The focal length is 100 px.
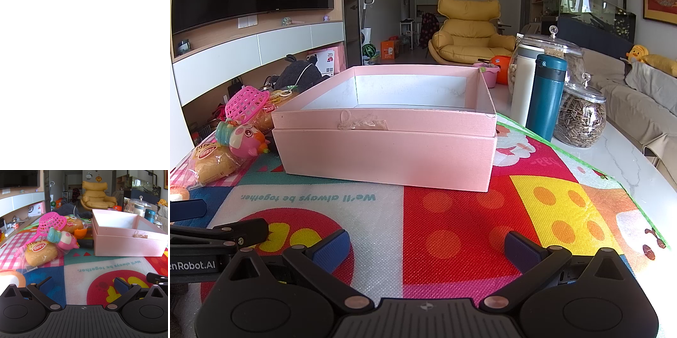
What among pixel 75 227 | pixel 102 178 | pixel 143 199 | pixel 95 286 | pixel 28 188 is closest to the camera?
pixel 95 286

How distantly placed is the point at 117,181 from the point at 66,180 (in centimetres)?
311.0

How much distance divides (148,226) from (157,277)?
219mm

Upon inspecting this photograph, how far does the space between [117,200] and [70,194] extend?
277.6cm

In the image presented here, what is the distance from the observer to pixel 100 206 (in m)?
1.701

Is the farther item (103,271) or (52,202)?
(52,202)

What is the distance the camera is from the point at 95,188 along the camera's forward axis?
1995 millimetres

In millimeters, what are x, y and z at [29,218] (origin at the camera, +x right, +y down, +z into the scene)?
(-1060, -700, 1586)

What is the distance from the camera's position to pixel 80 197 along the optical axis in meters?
3.398

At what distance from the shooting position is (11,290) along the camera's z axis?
0.073 metres

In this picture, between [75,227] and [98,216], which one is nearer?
[75,227]

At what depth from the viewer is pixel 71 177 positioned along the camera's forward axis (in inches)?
178.77

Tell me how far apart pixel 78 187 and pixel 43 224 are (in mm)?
6086

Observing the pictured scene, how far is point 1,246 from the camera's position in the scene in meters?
0.260

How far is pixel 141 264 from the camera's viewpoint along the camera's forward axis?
0.626 feet

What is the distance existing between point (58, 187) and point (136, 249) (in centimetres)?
490.6

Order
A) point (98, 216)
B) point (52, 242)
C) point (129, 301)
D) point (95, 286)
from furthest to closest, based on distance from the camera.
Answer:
point (98, 216) > point (52, 242) > point (95, 286) > point (129, 301)

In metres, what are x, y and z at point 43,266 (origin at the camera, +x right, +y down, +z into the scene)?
(-0.081, 0.025, 0.184)

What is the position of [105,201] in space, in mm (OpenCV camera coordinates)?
(494, -1188, 1915)

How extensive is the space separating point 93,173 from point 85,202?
421.2cm

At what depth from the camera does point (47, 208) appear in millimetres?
2072

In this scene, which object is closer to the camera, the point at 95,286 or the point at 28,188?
the point at 95,286

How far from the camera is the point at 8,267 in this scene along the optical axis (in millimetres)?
169
